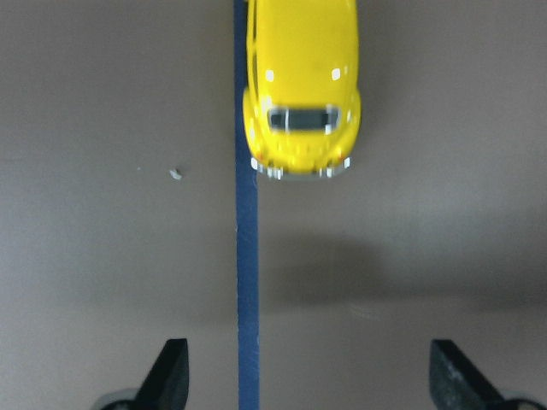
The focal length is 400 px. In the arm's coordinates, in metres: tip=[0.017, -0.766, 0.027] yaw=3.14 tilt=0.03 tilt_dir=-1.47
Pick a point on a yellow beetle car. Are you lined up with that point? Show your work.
Yellow beetle car: pixel (301, 97)
Where the gripper would land: (302, 322)
Gap right in the image ≈ -0.001 m
Gap up in the image ≈ 0.096 m
Image right, in the arm's axes = (cos(yaw), sin(yaw)) = (cos(3.14), sin(3.14)) = (-1.000, 0.002)
Image up, in the arm's axes = (-sin(yaw), cos(yaw)) = (-0.002, -1.000)
Move = gap right × image right + gap up × image up = -0.001 × (-1.000, 0.002) + 0.096 × (-0.002, -1.000) = (0.001, -0.096) m
New position = tip + move = (0.017, -0.766) + (0.001, -0.096) = (0.018, -0.862) m
Length of the move = √(0.001² + (-0.096)²) = 0.096 m
Lined up (within 0.02 m)? 0.096 ≥ 0.02, so no
